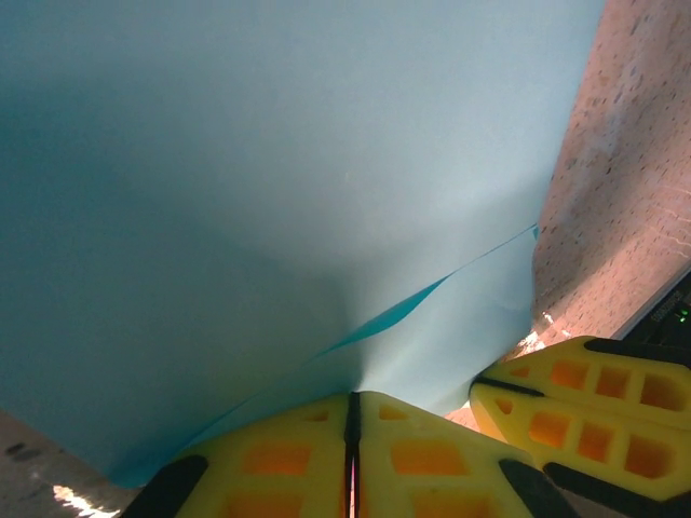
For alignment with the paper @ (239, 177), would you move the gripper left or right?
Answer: It's left for the paper @ (239, 177).
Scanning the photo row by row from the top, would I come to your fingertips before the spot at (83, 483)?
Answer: Yes.
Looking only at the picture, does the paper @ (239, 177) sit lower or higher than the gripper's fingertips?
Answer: The paper @ (239, 177) is higher in the picture.
